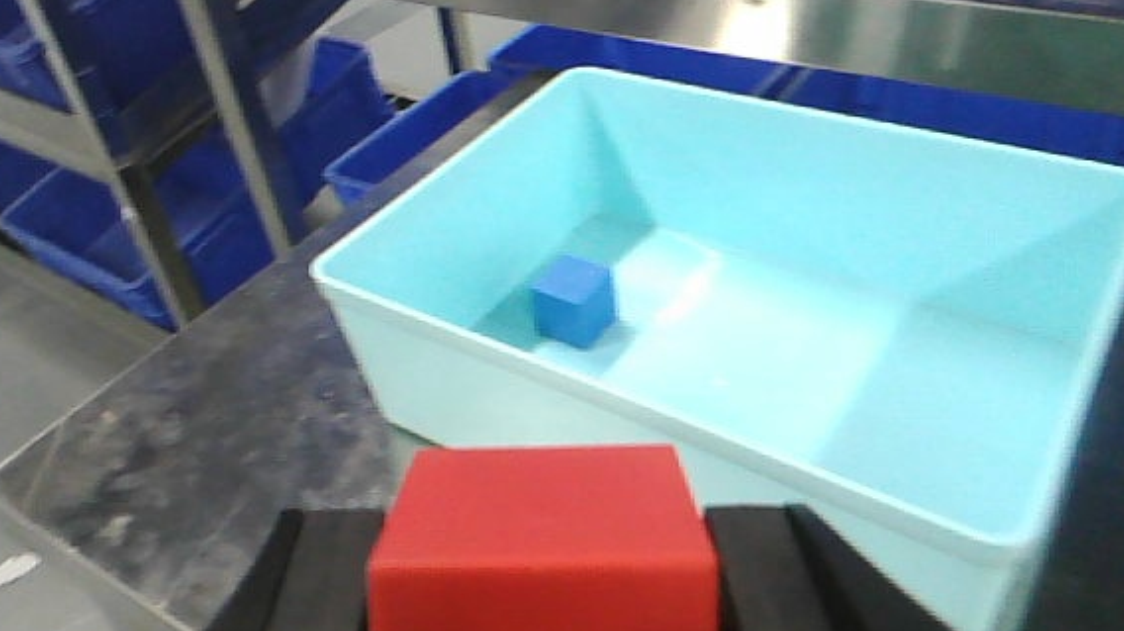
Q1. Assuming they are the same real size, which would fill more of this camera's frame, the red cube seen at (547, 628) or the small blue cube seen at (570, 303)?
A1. The red cube.

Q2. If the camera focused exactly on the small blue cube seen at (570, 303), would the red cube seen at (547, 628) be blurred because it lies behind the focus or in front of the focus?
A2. In front of the focus.

